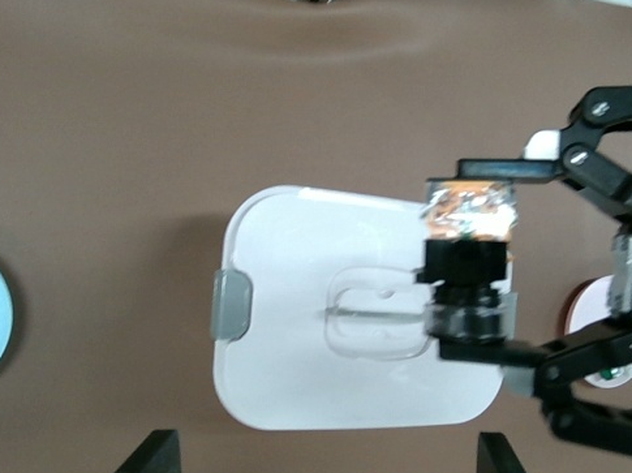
Would you say the held switch at x=471, y=211 sits under 30 centimeters away from the camera?
=> Yes.
how far away is the box at x=317, y=342 from the camera in this shot
Measure in cm. Leave out the unit.
=> 49.8
The point at x=51, y=426 — depth in cm? Leave out the unit.
=> 56.9
Is the point at x=140, y=252 more in the foreground than the point at x=372, y=413?
=> No.
Say how far the box at x=317, y=342 is from the held switch at x=471, y=211. Measure in cm. Leave out the unit.
=> 31.1
How far does the point at x=454, y=111 lie from the point of view of this shot in cm? Leave out the unit.
=> 73.5
Determine the distance from the point at x=450, y=227 to the point at x=51, y=426. Measure in cm. Leave out the unit.
=> 53.9
Depth estimate for the point at x=379, y=344, please. Measure in cm. Leave out the unit.
=> 51.8
